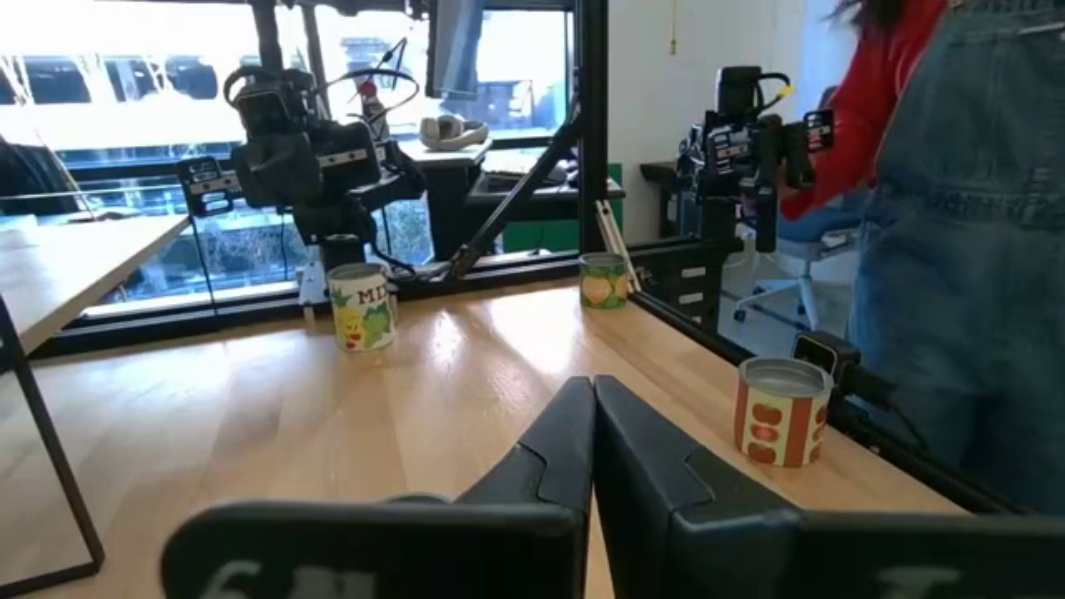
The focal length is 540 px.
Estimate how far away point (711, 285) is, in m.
0.926
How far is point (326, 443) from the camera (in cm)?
42.8
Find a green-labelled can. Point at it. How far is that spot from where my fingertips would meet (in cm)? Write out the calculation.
Where the fingertips would meet: pixel (587, 399), depth ≈ 11.0 cm
Green-labelled can: pixel (604, 273), depth ≈ 68.3 cm
Ahead = object depth - fingertip depth = 68.3 - 11.0 = 57.3 cm
Right of the fingertips ≈ 7.5 cm
Down from the fingertips ≈ -5.9 cm
Straight-line distance = sqrt(ahead^2 + right^2 + down^2) = sqrt(57.3^2 + 7.5^2 + (-5.9)^2) = 58.1 cm
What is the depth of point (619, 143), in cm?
249.7
